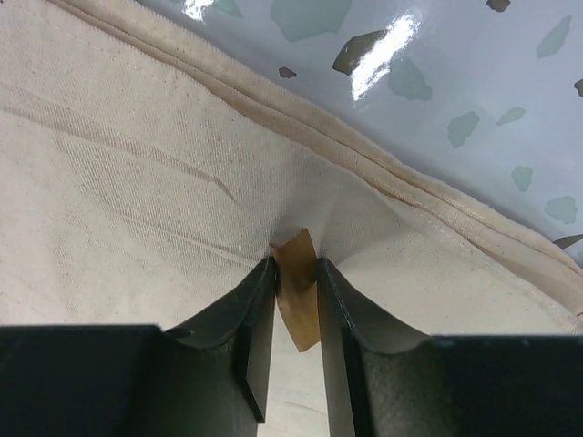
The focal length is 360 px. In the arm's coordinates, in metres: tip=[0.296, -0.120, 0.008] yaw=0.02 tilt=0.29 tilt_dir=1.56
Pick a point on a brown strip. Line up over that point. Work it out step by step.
Brown strip: pixel (296, 259)
Spot straight below the gripper: (295, 267)
Offset right in the picture ~ 0.000 m
Offset up in the picture ~ 0.009 m
Picture right, in the arm's axes = (cos(yaw), sin(yaw)) = (cos(0.02), sin(0.02)) = (1.000, 0.020)
Picture up, in the arm's axes = (-sin(yaw), cos(yaw)) = (-0.020, 1.000)
Move = offset right * picture right + offset up * picture up = 0.000 * (1.000, 0.020) + 0.009 * (-0.020, 1.000) = (0.000, 0.009) m
Target = tip + move = (0.296, -0.120) + (0.000, 0.009) = (0.296, -0.111) m
Length of the move = sqrt(0.000**2 + 0.009**2) = 0.009 m
Lined up before moving (within 0.02 m)? 0.009 < 0.02, so yes
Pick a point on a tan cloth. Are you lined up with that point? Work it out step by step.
Tan cloth: pixel (157, 163)
Spot straight below the gripper: (295, 267)
Offset right in the picture ~ -0.046 m
Offset up in the picture ~ 0.048 m
Picture right, in the arm's axes = (cos(yaw), sin(yaw)) = (cos(0.02), sin(0.02)) = (1.000, 0.020)
Picture up, in the arm's axes = (-sin(yaw), cos(yaw)) = (-0.020, 1.000)
Move = offset right * picture right + offset up * picture up = -0.046 * (1.000, 0.020) + 0.048 * (-0.020, 1.000) = (-0.047, 0.047) m
Target = tip + move = (0.296, -0.120) + (-0.047, 0.047) = (0.249, -0.073) m
Length of the move = sqrt((-0.047)**2 + 0.047**2) = 0.066 m
Lined up (within 0.02 m)? 0.066 >= 0.02, so no
